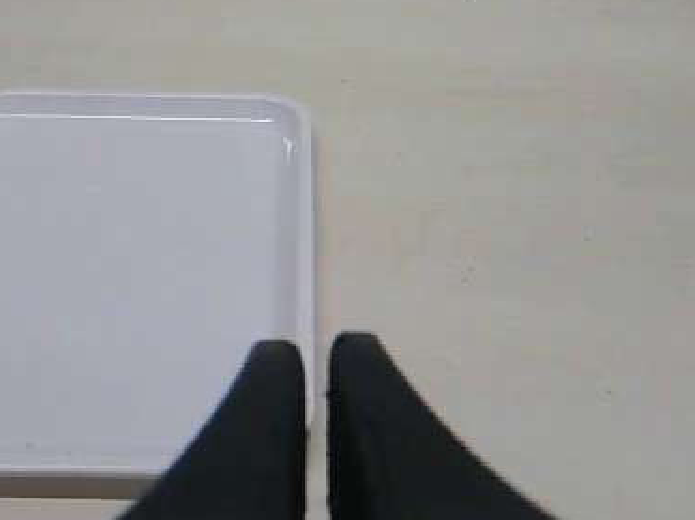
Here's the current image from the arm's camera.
(1) Please verify whether the lens is less than 23 inches from the tray at x=77, y=264. Yes or no?
Solution: yes
(2) Please tell me the depth of point x=340, y=96 as seen from the camera. Report lengths in inches.
Solution: 22.4 inches
(3) Compare point x=604, y=266 with point x=619, y=96: which one is closer to the camera?
Solution: point x=604, y=266
(4) camera to point x=336, y=42 distance pls
Report lengths in inches.
Solution: 24.7 inches
(5) What distance separates point x=120, y=481 from the camera in inches?
Solution: 13.1 inches
(6) Work out how far point x=341, y=159 is from the camera's viewpoint. Report lengths in inches.
Solution: 20.1 inches
